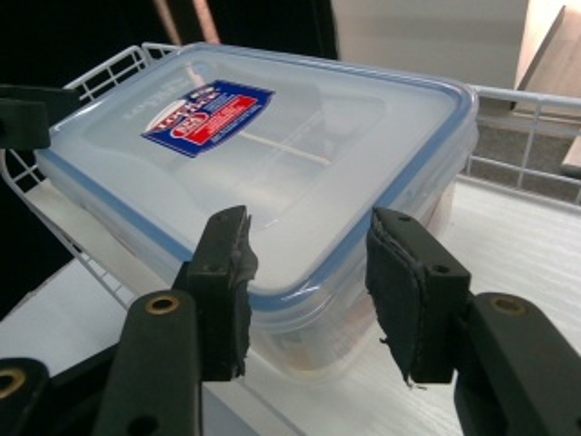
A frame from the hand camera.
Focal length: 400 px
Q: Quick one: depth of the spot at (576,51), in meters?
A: Roughly 1.734 m.
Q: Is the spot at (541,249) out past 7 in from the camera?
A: Yes
